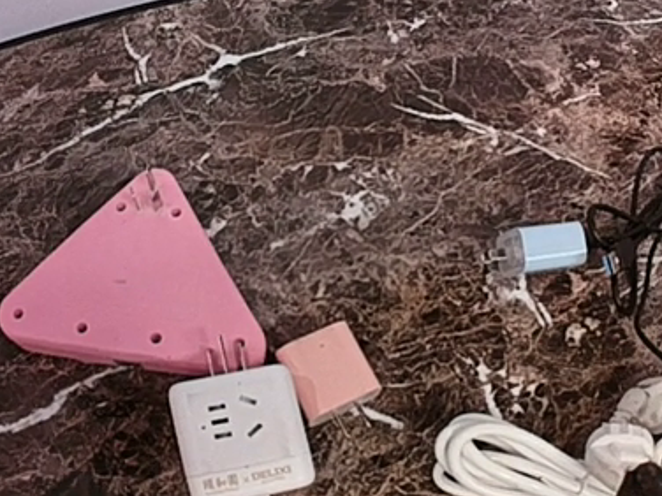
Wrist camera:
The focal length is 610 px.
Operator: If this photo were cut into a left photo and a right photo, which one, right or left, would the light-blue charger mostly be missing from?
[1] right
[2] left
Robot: 2
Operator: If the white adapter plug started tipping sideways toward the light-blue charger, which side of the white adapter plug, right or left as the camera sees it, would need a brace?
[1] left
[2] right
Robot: 2
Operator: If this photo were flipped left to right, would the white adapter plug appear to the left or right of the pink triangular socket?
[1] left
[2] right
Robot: 1
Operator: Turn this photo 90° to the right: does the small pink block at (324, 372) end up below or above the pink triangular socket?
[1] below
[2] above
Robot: 1
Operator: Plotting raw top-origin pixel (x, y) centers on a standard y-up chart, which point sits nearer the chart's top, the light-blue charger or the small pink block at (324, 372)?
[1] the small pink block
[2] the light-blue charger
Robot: 1
